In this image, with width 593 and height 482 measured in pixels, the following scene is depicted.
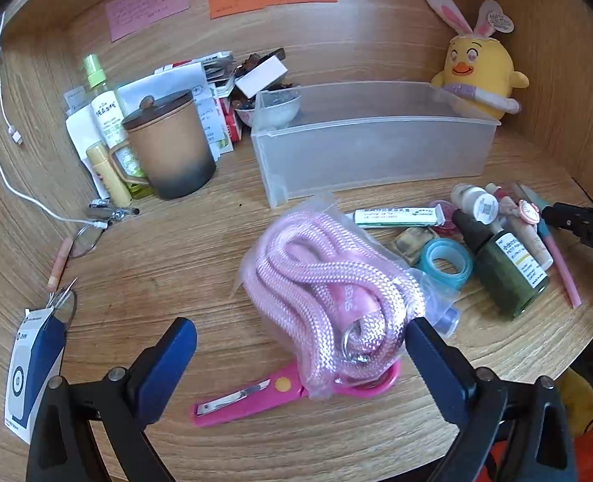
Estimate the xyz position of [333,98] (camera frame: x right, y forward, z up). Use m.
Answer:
(0.049, 0.310, 0.197)

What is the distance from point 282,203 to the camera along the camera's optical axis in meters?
0.244

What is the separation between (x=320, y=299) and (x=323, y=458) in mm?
88

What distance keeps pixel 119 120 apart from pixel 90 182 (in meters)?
0.155

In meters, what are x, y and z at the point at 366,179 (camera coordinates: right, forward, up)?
(0.068, 0.237, 0.060)

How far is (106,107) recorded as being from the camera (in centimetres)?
20.7

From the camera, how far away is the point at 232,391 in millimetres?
130

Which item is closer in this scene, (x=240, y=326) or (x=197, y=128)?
(x=240, y=326)

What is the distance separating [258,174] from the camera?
29.1 cm

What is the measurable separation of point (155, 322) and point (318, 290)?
138 millimetres

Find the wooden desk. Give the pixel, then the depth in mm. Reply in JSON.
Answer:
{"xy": [155, 253], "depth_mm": 225}

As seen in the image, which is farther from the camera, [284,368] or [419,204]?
[419,204]

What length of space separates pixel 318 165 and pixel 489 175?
0.718 feet

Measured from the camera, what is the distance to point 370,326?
104 mm

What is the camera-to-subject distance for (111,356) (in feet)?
0.494

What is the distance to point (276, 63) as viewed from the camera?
304 millimetres

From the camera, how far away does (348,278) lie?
4.46 inches

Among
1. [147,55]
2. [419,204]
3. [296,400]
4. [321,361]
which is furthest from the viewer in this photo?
[147,55]
